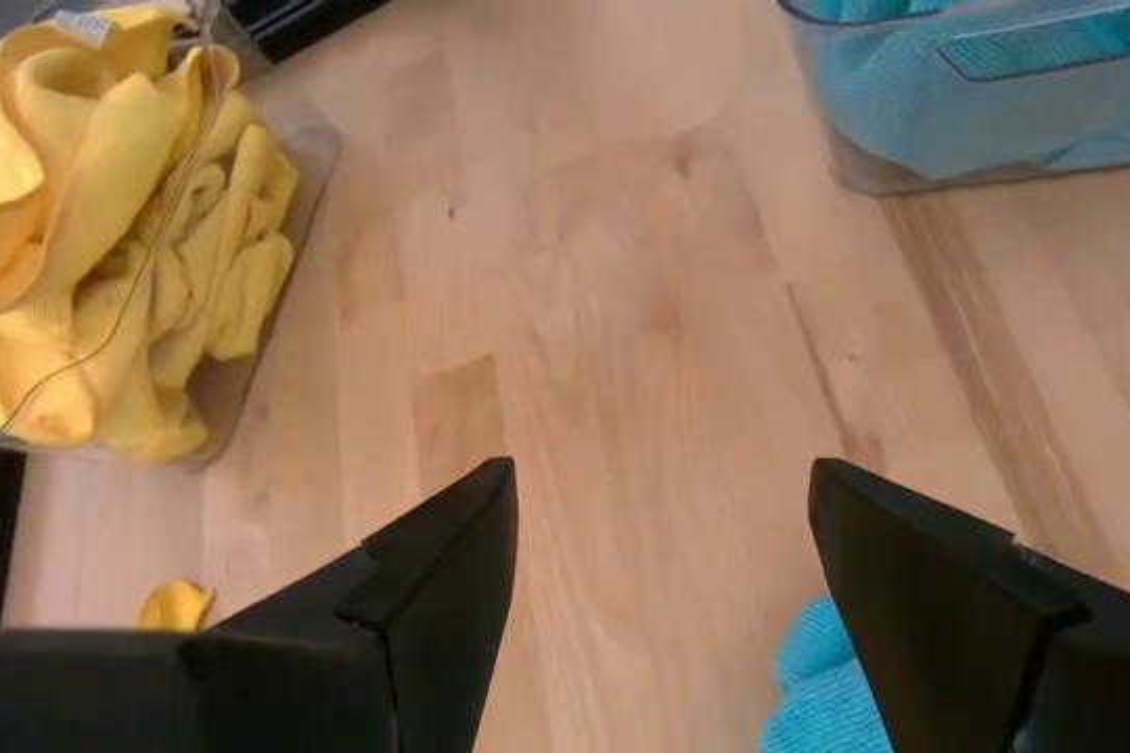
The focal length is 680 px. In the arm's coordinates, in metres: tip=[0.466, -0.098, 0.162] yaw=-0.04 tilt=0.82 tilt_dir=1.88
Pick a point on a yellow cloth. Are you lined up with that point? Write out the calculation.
Yellow cloth: pixel (174, 607)
Where the gripper would land, going straight down: (783, 598)
Error right in the picture ≈ -0.308 m
Error up in the picture ≈ 0.005 m
Picture right, in the arm's axes = (cos(yaw), sin(yaw)) = (cos(-0.04), sin(-0.04)) = (0.999, -0.040)
Picture up, in the arm's axes = (-sin(yaw), cos(yaw)) = (0.040, 0.999)
Move = error right * picture right + error up * picture up = -0.308 * (0.999, -0.040) + 0.005 * (0.040, 0.999) = (-0.307, 0.017) m
Target = tip + move = (0.466, -0.098) + (-0.307, 0.017) = (0.159, -0.081) m
Length of the move = sqrt((-0.307)^2 + 0.017^2) = 0.307 m
Lined up (within 0.02 m)? 0.307 >= 0.02, so no
